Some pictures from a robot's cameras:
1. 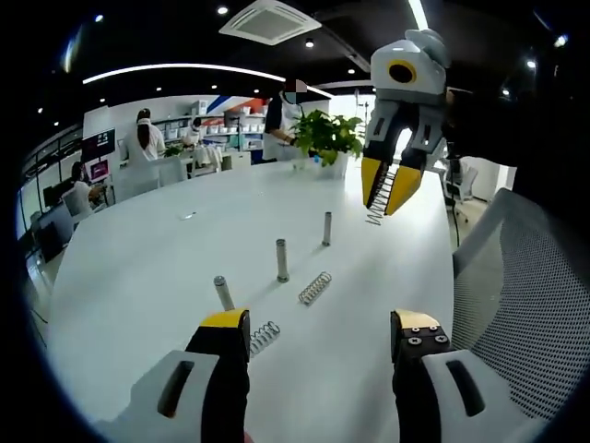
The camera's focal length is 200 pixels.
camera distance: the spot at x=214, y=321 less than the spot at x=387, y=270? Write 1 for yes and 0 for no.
1
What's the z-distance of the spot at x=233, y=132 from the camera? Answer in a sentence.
From the lens, the spot at x=233, y=132 is about 3199 mm away.
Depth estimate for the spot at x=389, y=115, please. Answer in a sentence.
The range from the camera to the spot at x=389, y=115 is 178 mm.
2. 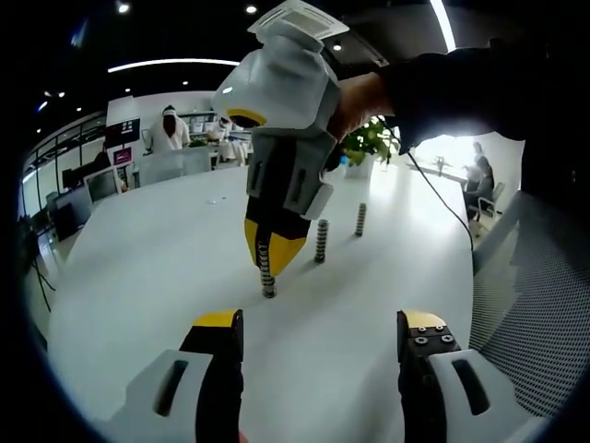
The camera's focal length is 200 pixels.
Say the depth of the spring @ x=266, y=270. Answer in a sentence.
Relative to the camera, the spring @ x=266, y=270 sits at a depth of 180 mm.
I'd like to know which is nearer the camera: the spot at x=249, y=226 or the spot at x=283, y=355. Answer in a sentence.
In this photo, of the spot at x=249, y=226 and the spot at x=283, y=355, the one closer to the camera is the spot at x=283, y=355.
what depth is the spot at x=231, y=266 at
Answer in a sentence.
The spot at x=231, y=266 is at a depth of 245 mm.
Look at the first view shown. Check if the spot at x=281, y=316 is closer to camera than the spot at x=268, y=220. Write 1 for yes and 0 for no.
1
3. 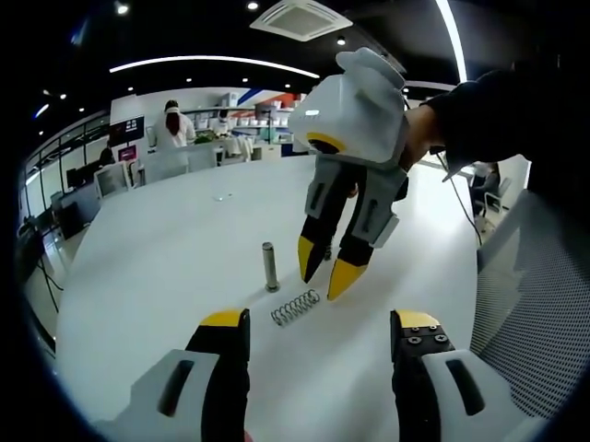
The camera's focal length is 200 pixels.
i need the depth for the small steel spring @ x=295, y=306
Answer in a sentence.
The small steel spring @ x=295, y=306 sits 190 mm from the camera.
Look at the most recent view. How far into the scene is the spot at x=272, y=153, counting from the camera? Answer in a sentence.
The spot at x=272, y=153 has a depth from the camera of 2673 mm.
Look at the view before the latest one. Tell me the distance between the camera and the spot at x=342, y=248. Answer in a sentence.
The estimated depth of the spot at x=342, y=248 from the camera is 311 mm.
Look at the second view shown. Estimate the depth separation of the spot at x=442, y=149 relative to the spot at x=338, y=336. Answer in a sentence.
Along the depth axis, the spot at x=442, y=149 lies beyond the spot at x=338, y=336 by 2297 mm.
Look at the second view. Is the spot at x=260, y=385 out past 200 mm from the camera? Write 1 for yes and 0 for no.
0
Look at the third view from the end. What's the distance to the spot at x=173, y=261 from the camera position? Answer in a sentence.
Measured from the camera, the spot at x=173, y=261 is 268 mm away.
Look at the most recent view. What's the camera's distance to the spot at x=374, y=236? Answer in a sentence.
The range from the camera to the spot at x=374, y=236 is 148 mm.
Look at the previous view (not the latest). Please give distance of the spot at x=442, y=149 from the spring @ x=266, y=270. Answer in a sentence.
The 3D distance between the spot at x=442, y=149 and the spring @ x=266, y=270 comes to 3436 mm.
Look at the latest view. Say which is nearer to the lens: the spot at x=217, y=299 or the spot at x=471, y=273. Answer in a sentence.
Comparing how far the spot at x=217, y=299 and the spot at x=471, y=273 are from the camera, the nearer is the spot at x=217, y=299.
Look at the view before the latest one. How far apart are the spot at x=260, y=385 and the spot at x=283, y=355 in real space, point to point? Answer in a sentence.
In the real scene, the spot at x=260, y=385 and the spot at x=283, y=355 are separated by 35 mm, point to point.
